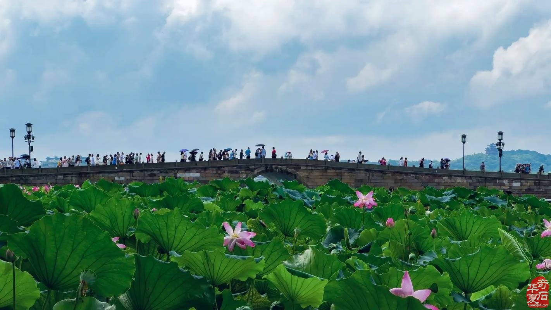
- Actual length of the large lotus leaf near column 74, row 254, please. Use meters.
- 0.55m
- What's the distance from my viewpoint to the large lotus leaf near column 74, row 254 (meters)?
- 3.53m
